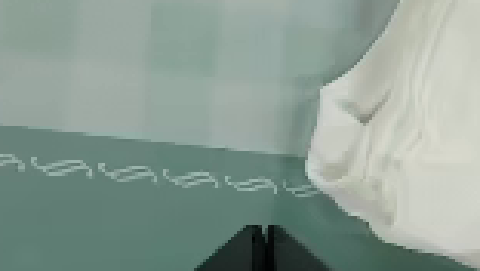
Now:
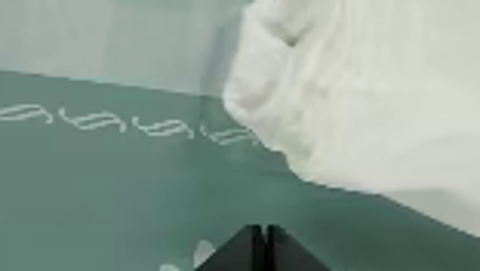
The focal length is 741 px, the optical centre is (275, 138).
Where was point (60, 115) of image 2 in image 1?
[100, 169]
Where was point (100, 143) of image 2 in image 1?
[136, 194]
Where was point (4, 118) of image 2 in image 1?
[50, 173]
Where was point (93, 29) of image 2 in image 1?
[129, 92]
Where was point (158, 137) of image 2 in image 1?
[188, 187]
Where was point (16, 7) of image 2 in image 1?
[62, 76]
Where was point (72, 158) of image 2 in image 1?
[111, 208]
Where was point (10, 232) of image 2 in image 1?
out of view
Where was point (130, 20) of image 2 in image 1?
[162, 83]
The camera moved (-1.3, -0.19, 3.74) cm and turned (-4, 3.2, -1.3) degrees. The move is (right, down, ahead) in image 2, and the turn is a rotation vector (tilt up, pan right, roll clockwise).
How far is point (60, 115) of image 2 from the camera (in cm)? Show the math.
Same point in image 1: (100, 169)
Lens distortion: small
Corrected for the turn = (100, 169) rotated by (4, -3.2, 1.3) degrees = (56, 113)
Parallax in x = 56 - 60 = -4 px, too small to triangulate
Estimated depth ~ 35.1 cm
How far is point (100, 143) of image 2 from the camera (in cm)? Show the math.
Same point in image 1: (136, 194)
Lens distortion: small
Corrected for the turn = (136, 194) rotated by (4, -3.2, 1.3) degrees = (92, 139)
Parallax in x = 92 - 100 = -8 px, too small to triangulate
Estimated depth ~ 35.8 cm
